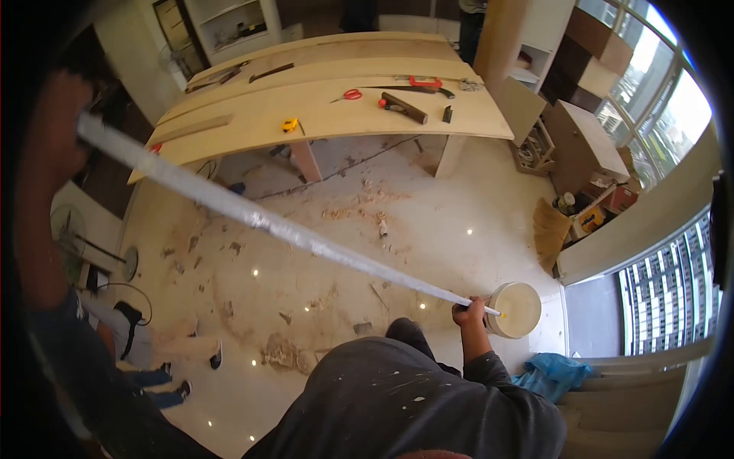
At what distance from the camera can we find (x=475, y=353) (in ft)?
1.515

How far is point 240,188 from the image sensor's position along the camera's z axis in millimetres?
1655

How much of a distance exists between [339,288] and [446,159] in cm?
110.4

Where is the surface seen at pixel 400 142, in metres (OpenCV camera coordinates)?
(0.236, -0.740, 1.833)

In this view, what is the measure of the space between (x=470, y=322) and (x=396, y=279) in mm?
325

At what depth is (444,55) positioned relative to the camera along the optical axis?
118.1 cm

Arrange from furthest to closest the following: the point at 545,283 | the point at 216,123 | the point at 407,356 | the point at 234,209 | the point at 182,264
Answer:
the point at 182,264, the point at 545,283, the point at 216,123, the point at 407,356, the point at 234,209

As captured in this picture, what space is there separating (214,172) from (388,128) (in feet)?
5.708

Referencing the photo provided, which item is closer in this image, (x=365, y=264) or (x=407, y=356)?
(x=365, y=264)

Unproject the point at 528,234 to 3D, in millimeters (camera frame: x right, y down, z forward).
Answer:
(1190, 25, 1497)

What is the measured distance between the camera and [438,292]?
457mm

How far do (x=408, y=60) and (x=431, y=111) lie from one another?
548 millimetres

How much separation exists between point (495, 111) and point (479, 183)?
78.2 centimetres

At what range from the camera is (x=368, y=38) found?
132.6 centimetres

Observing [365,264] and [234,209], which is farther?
[365,264]

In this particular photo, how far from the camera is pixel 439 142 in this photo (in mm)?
1848

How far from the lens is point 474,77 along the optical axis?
3.374 ft

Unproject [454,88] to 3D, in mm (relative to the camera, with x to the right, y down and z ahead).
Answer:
(433, -753, 1008)

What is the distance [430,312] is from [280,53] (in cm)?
209.4

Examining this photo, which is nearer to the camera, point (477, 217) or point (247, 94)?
point (247, 94)

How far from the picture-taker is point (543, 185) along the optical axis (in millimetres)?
1608

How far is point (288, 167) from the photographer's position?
68.99 inches

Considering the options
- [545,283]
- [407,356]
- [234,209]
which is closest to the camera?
[234,209]
